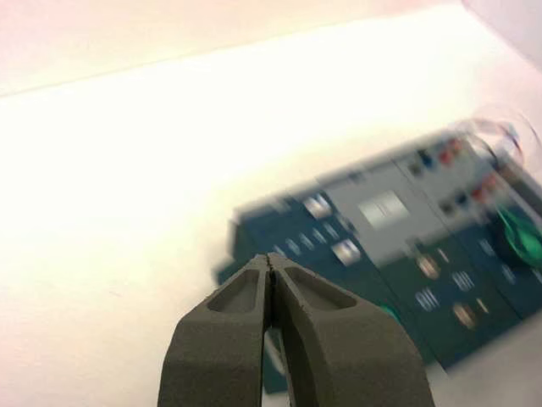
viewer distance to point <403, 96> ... 63.9 cm
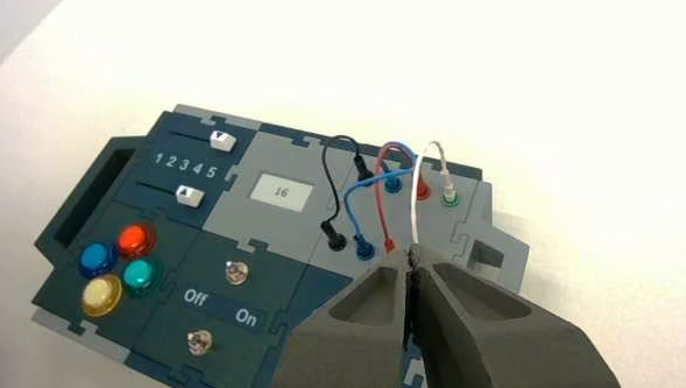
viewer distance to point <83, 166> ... 59.8 cm
